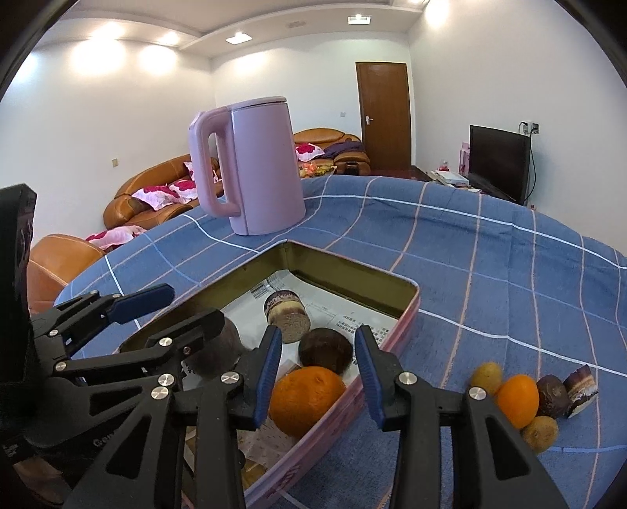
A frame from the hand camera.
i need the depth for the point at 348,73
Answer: 299.6 centimetres
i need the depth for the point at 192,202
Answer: 205.4 centimetres
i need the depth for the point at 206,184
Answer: 28.8 centimetres
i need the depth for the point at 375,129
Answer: 351.8 centimetres
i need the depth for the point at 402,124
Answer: 340.2 centimetres
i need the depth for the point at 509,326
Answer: 16.7 centimetres
